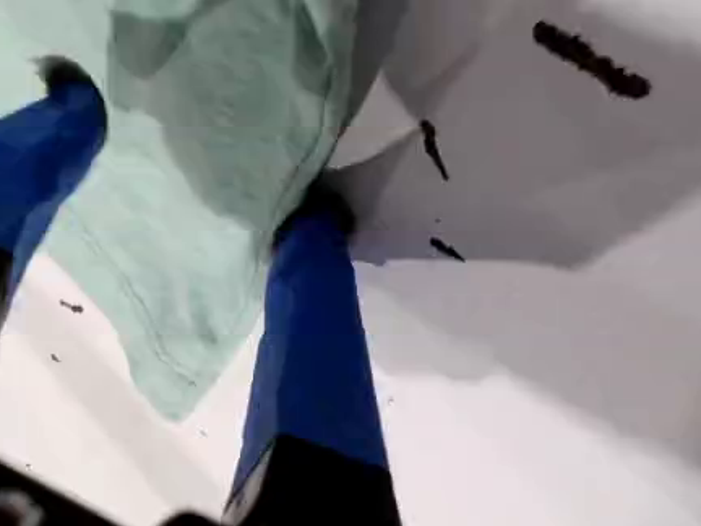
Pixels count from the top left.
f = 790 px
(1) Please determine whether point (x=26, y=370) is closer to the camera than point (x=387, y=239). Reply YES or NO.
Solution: NO
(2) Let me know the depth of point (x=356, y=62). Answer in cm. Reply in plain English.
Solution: About 13.8 centimeters.
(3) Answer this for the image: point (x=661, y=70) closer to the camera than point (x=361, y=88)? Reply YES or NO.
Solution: YES
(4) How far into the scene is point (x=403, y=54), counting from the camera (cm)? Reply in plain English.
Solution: Its depth is about 13.3 centimeters.
